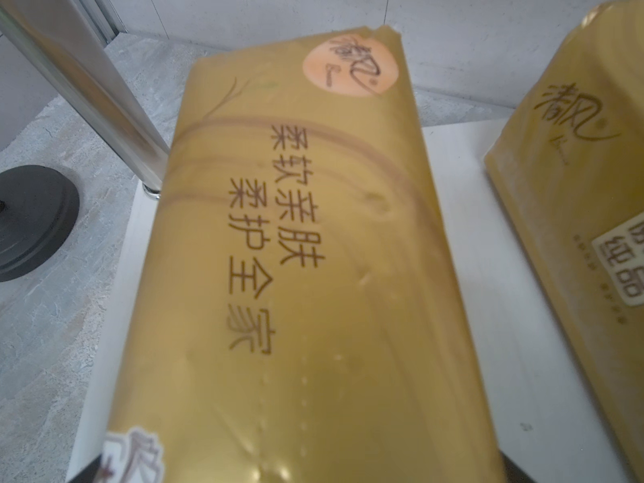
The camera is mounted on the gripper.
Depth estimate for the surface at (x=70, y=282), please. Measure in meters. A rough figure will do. ~0.23 m
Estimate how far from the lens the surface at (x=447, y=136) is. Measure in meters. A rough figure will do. ~0.18 m
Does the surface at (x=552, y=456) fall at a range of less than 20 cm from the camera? yep
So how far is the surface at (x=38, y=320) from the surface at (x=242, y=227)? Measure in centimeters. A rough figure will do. ~28 cm
